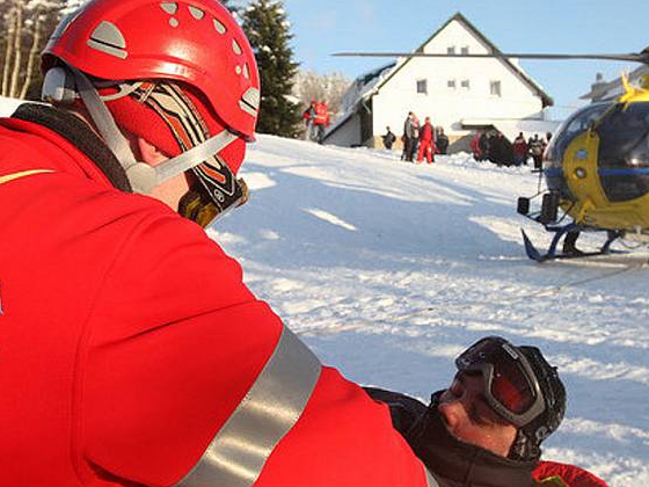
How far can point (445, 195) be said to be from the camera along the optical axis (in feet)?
56.0

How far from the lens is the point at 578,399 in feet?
13.9

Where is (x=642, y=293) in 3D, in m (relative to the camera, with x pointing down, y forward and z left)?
(0.51, 7.73, -3.25)

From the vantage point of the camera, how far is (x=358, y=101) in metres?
41.5

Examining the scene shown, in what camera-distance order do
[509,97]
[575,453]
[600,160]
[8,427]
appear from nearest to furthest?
[8,427], [575,453], [600,160], [509,97]

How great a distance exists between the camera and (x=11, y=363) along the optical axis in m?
0.91

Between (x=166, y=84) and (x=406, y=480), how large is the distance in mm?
937

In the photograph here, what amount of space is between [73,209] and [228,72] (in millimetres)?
745

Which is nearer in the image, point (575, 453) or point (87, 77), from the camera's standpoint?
point (87, 77)

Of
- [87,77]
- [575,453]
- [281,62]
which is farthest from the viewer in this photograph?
[281,62]

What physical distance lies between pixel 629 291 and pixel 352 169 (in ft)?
36.0

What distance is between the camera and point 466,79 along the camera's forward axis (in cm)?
4110

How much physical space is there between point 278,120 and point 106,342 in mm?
33799

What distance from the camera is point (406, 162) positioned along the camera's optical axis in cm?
2249

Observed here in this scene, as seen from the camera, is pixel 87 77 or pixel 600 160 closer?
pixel 87 77

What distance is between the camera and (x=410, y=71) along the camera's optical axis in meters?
40.5

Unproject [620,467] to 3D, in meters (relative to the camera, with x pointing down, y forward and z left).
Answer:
(0.98, 3.29, -1.30)

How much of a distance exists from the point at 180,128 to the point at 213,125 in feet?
0.39

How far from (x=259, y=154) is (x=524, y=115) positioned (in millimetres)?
26475

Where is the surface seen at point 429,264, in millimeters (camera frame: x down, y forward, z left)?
(289, 10219, -1408)

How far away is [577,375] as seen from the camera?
15.5 feet

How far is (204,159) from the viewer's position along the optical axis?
5.17ft

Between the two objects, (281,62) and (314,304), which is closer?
(314,304)
